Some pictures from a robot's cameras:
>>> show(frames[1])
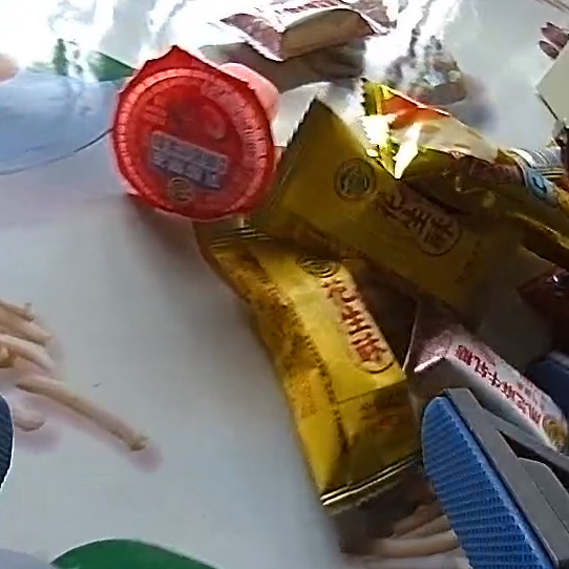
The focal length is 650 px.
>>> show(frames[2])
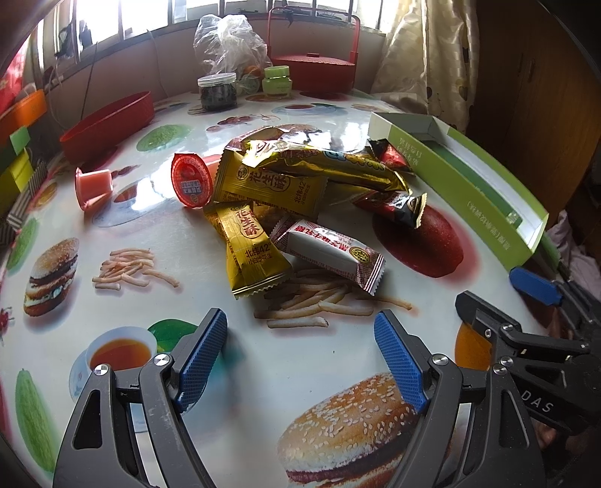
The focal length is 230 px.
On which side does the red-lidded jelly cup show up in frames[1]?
left
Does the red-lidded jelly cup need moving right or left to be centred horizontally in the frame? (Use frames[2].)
right
